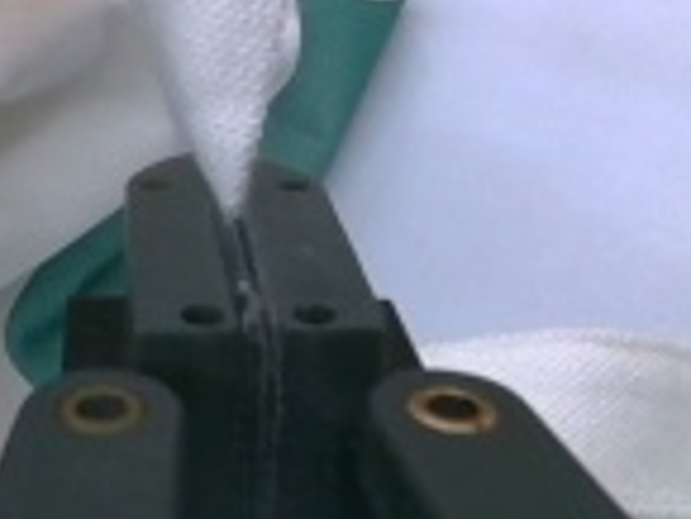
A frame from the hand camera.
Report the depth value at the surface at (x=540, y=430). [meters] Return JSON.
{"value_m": 0.074}
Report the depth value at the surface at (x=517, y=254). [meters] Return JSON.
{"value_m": 0.246}
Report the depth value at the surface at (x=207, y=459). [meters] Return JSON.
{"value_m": 0.081}
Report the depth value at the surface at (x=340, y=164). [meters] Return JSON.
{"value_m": 0.262}
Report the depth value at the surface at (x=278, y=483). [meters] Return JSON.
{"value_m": 0.083}
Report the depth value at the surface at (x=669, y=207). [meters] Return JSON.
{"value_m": 0.251}
